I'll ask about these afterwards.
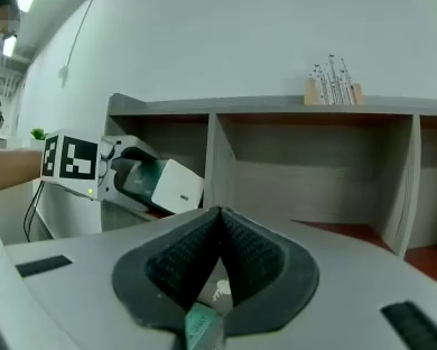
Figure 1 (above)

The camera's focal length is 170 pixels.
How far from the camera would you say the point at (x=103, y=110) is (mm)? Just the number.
606

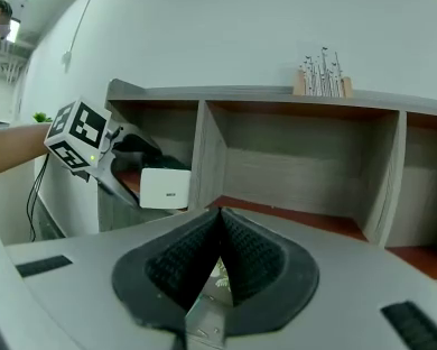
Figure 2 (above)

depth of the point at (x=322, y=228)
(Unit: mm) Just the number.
291

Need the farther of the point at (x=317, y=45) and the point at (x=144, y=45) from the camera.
point at (x=144, y=45)

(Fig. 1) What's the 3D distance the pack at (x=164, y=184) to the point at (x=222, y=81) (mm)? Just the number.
291

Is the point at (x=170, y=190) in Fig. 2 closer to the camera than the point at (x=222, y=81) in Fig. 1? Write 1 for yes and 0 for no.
1

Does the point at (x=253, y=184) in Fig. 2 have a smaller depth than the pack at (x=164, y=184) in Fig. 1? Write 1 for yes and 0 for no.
0

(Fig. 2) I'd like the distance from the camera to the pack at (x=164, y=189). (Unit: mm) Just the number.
288

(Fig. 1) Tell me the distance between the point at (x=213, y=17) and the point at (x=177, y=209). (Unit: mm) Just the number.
525

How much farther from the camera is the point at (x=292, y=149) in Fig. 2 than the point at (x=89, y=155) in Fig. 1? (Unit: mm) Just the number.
144

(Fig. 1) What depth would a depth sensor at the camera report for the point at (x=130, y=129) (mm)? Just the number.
453

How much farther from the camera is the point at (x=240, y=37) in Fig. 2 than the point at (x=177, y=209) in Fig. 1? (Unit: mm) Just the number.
53

